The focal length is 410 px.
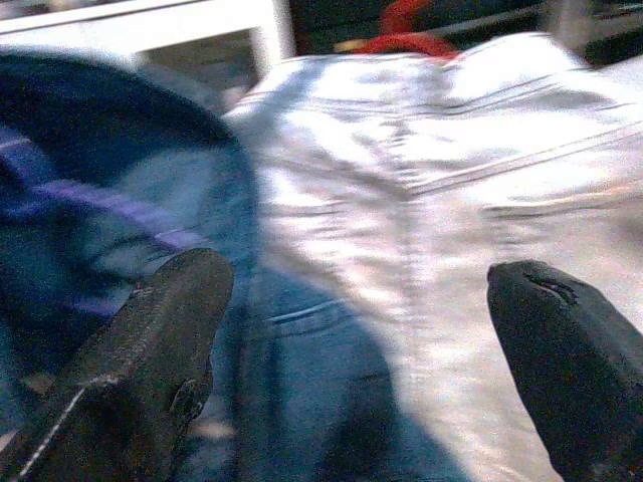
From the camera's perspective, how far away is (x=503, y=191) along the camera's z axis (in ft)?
0.862

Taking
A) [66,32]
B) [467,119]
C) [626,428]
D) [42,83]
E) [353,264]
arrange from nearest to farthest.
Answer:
[626,428] < [42,83] < [467,119] < [353,264] < [66,32]

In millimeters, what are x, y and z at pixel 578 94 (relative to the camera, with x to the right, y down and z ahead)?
(145, -83, 234)

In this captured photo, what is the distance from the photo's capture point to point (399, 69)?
0.831 ft

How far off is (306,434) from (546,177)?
20.3 centimetres

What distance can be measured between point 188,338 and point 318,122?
236mm

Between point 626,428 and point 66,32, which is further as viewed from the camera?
point 66,32

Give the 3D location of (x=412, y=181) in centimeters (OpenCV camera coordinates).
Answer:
(6.0, -4.0, 28.0)

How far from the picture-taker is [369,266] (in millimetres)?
332

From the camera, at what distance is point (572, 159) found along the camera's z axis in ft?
0.798

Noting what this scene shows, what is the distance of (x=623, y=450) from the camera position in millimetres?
60

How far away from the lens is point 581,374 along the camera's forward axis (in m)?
0.067

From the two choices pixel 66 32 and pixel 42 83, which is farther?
pixel 66 32

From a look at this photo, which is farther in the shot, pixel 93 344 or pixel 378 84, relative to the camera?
pixel 378 84

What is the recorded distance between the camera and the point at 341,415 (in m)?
0.201

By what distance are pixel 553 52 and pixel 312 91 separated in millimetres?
147

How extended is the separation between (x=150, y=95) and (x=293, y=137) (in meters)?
0.136

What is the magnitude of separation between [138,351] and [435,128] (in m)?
0.237

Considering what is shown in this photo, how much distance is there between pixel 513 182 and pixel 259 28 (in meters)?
0.795

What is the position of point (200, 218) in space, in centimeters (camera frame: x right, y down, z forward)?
(-5.4, -0.9, 17.9)

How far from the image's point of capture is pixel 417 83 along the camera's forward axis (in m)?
0.252

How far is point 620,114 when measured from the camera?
230 mm

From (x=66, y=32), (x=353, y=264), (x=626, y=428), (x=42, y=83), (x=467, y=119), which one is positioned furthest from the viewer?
(x=66, y=32)
